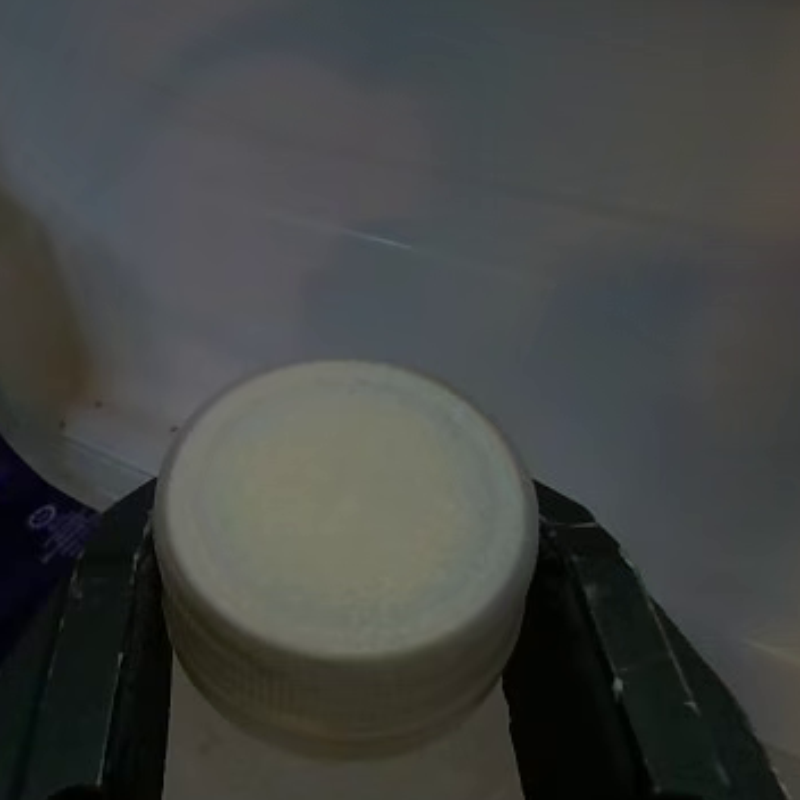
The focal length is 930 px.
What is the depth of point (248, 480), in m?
0.087
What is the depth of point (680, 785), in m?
0.065
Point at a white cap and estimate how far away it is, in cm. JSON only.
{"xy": [348, 519], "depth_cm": 8.3}
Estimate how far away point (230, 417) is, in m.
0.093
